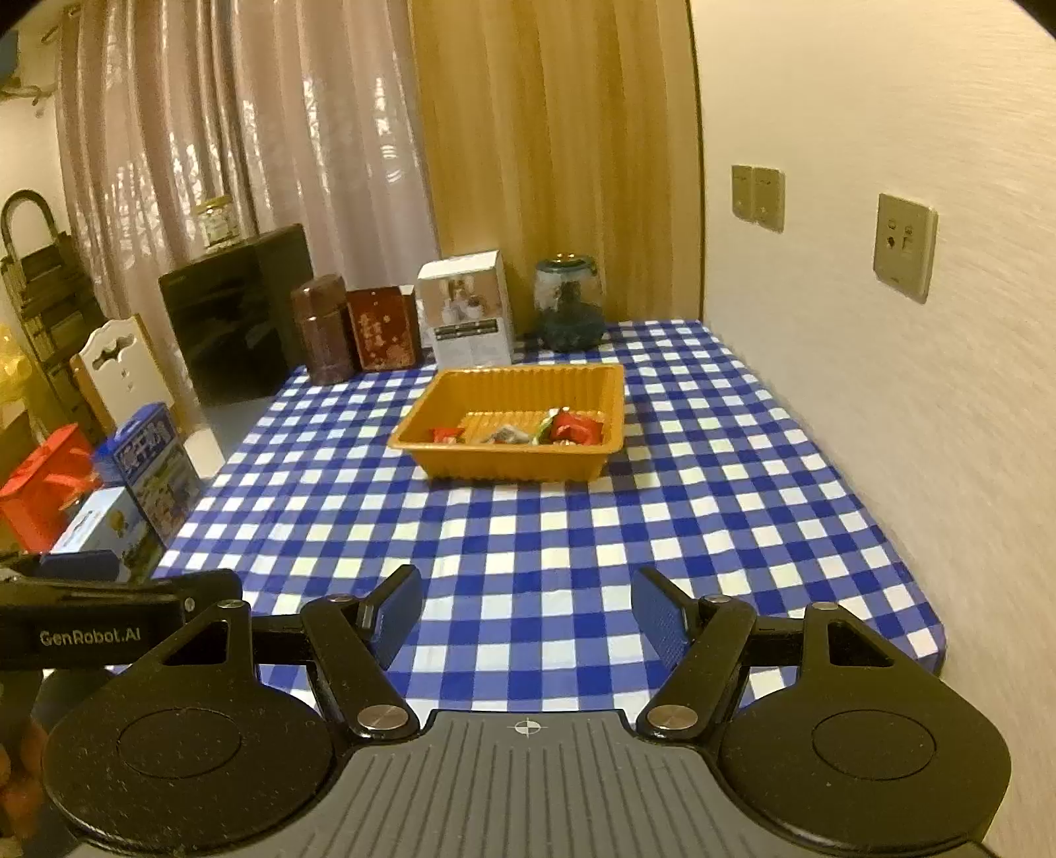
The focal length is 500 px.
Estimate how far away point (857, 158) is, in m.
0.36
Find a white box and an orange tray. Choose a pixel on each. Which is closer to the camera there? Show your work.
White box: at (467, 323), depth ≈ 80.4 cm
Orange tray: at (478, 400), depth ≈ 71.9 cm
Comparison: 71.9 < 80.4
Closer: orange tray
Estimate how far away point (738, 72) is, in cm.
53.2
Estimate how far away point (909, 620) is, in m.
0.33
